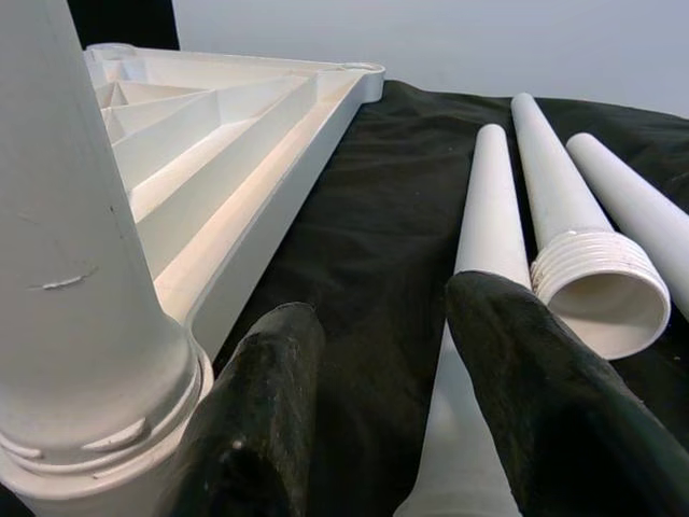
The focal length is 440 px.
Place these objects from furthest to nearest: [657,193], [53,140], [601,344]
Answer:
[657,193]
[601,344]
[53,140]

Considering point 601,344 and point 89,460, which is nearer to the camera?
point 89,460

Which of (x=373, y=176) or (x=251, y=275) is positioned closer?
(x=251, y=275)

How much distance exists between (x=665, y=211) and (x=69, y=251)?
0.826 feet

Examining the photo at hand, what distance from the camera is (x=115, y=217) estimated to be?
0.272 feet

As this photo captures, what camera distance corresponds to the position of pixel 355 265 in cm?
21.3

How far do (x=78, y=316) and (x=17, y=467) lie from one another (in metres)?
0.043

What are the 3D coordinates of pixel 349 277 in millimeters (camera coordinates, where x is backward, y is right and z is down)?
(-205, 2, 12)

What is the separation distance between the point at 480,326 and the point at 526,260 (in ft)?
0.443

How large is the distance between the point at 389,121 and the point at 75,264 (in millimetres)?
356

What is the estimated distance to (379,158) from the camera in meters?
0.331

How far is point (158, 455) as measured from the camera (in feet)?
0.325

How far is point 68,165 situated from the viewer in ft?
0.240

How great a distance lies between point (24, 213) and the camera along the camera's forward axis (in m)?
0.071

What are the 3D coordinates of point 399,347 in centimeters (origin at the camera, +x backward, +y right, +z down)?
(-17.1, 2.1, 3.7)

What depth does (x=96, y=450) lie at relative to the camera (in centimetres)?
9.4

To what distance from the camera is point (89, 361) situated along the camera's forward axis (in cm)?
9.0

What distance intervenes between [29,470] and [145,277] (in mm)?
49

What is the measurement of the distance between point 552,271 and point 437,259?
0.203 feet

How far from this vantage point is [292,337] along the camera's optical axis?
7.9cm

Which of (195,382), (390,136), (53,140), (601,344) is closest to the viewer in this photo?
(53,140)

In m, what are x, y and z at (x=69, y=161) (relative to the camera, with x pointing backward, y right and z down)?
(-0.073, -0.046, -0.015)

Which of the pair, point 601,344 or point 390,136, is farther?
point 390,136
